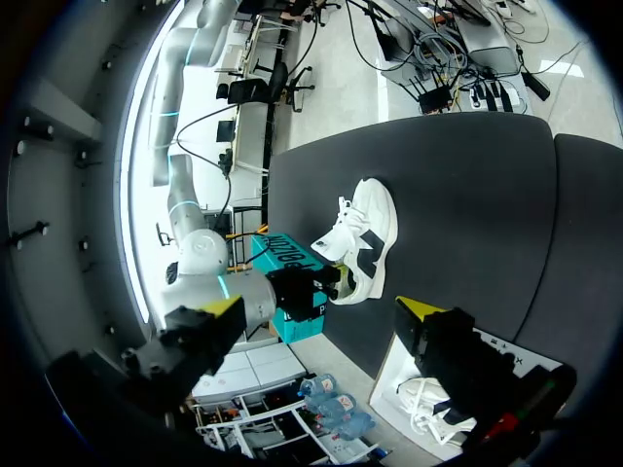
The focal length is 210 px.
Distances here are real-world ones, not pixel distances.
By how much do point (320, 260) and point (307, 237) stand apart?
11.9 centimetres

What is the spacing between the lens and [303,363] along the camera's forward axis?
2.802 m

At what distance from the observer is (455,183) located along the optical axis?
0.971 feet

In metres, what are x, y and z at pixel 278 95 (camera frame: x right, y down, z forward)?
(-0.447, -1.595, 2.061)

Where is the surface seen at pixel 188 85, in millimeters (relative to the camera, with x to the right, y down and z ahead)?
(-2066, -2322, 2207)

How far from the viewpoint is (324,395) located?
1.878 m

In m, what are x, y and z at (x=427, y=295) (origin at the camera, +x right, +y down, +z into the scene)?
(0.225, 0.134, 0.354)

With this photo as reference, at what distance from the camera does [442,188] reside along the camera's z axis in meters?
0.320

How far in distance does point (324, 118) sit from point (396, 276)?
1954 mm

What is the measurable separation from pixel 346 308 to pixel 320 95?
85.68 inches

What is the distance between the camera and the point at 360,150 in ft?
1.639

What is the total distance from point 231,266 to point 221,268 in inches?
113.45

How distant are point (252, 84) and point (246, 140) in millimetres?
1146

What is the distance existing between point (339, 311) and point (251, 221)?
302.5cm

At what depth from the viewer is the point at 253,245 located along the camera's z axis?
35.57 inches

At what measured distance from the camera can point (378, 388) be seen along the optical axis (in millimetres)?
349

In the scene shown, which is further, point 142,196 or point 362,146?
point 142,196

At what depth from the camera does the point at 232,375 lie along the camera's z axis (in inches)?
90.68

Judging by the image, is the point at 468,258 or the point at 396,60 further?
the point at 396,60

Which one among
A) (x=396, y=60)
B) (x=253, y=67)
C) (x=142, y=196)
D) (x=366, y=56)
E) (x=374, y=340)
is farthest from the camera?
(x=142, y=196)

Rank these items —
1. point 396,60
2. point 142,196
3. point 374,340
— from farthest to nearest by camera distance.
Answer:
point 142,196, point 396,60, point 374,340

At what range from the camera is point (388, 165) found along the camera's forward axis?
0.425 meters

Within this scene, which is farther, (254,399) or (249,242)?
(249,242)
